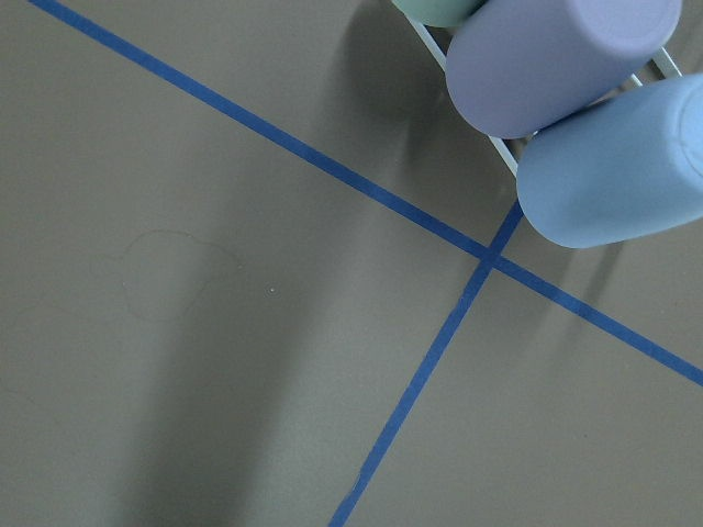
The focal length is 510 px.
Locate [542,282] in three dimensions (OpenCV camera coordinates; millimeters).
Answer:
(136, 15, 362)

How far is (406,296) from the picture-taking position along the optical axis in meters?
0.363

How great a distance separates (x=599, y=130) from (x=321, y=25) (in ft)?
0.691

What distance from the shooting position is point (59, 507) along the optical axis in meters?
0.367

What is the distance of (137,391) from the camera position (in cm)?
36.5

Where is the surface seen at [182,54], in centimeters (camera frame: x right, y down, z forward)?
(-11.9, -14.7, 35.8)

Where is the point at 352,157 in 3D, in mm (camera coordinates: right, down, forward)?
(0, -74, 360)

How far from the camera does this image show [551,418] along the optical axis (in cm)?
36.5

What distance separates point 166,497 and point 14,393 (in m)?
0.133

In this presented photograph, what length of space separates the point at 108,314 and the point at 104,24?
0.676 ft

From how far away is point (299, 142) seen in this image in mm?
360

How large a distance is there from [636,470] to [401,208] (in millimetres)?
255

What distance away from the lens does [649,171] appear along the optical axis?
21.3 centimetres

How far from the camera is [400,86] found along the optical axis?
1.177 ft

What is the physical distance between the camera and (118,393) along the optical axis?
1.198 feet

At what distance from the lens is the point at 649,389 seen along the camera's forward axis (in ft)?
1.194

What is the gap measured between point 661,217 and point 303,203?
22.1 cm

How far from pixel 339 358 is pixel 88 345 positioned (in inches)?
7.14
